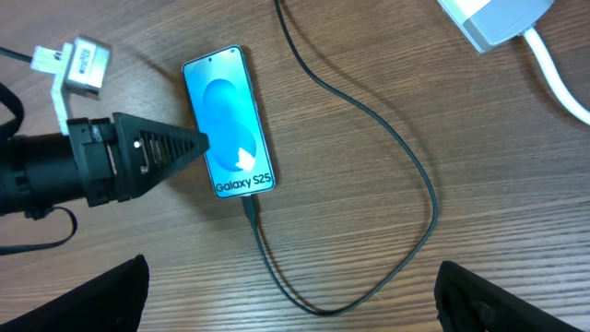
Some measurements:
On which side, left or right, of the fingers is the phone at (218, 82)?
left
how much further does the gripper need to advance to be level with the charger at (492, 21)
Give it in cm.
17.7
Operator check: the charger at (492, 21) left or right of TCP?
right
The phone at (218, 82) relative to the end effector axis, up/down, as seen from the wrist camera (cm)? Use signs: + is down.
-2.2
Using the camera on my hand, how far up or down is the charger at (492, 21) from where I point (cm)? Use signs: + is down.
-7.7
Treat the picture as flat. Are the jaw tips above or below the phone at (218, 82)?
below
